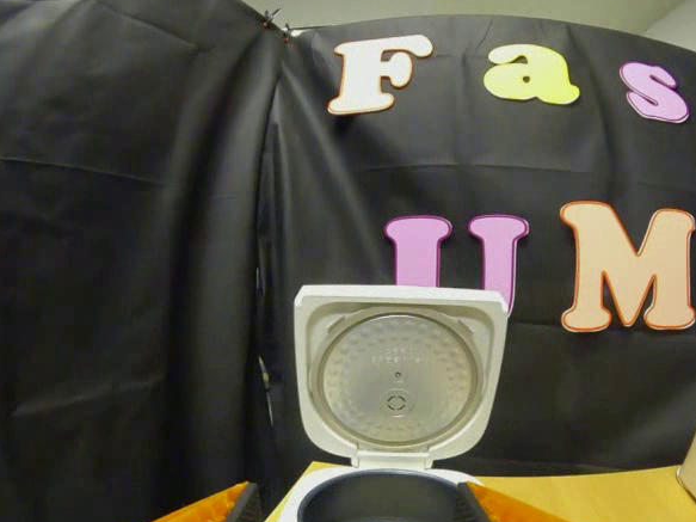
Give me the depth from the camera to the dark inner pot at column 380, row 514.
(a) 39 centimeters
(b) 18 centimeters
a
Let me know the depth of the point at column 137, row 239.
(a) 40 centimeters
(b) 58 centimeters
b
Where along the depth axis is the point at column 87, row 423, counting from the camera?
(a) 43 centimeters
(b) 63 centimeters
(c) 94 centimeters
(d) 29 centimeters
a
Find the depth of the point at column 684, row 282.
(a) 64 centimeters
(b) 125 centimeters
a
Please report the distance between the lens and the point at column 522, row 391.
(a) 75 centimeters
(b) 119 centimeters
a
